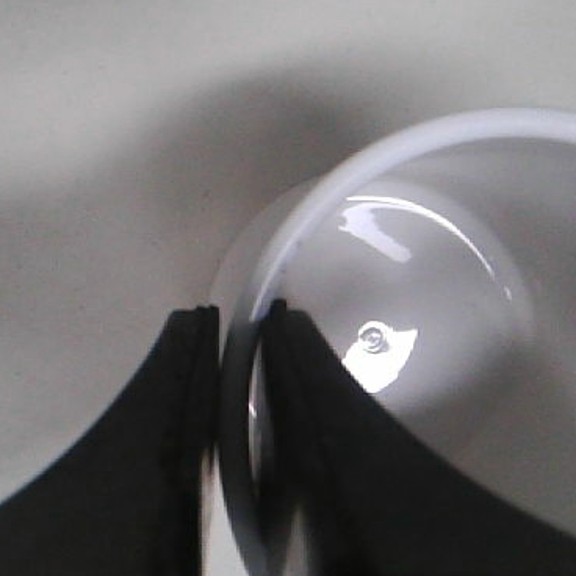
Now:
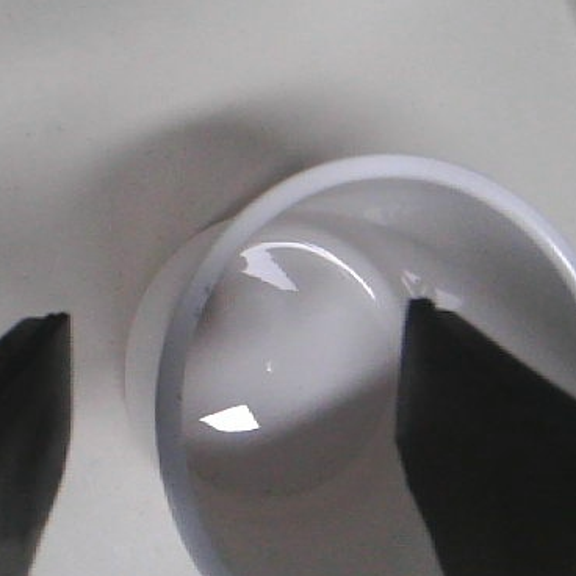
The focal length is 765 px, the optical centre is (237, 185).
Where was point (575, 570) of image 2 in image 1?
on the gripper
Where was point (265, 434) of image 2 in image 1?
hidden
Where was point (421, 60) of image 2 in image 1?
[500, 15]
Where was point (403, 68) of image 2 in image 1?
[479, 22]
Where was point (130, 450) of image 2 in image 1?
hidden
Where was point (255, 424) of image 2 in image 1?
hidden
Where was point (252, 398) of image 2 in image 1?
hidden
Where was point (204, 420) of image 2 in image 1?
hidden
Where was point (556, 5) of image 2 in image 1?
out of view
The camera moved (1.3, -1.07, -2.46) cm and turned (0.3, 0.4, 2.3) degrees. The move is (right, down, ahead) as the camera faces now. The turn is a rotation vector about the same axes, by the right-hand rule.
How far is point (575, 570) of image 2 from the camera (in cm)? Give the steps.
In image 1: it moves with the camera, so can't triangulate
Depth ≈ 7.4 cm
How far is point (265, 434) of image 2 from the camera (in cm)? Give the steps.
In image 1: hidden, so can't triangulate
Depth ≈ 21.8 cm
